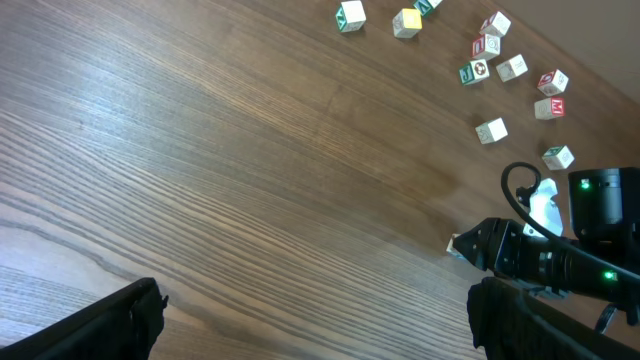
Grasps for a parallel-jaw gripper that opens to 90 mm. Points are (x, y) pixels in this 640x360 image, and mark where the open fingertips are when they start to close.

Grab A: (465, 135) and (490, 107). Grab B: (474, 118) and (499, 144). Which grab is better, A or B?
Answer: B

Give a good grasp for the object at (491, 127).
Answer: [[481, 154], [492, 111]]

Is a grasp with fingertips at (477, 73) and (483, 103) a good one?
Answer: No

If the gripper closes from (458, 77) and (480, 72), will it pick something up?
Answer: Yes

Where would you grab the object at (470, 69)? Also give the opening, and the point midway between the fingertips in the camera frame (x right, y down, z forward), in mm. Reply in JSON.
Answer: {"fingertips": [[467, 60], [473, 89]], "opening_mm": 49, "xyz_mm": [247, -174, 530]}

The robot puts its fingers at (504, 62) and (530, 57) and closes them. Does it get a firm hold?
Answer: No

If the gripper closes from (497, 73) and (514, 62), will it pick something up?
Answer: Yes

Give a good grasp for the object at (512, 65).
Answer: [[505, 52], [507, 89]]

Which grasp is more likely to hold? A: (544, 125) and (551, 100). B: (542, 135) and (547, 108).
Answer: A

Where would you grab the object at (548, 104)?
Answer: [[539, 96], [549, 124]]

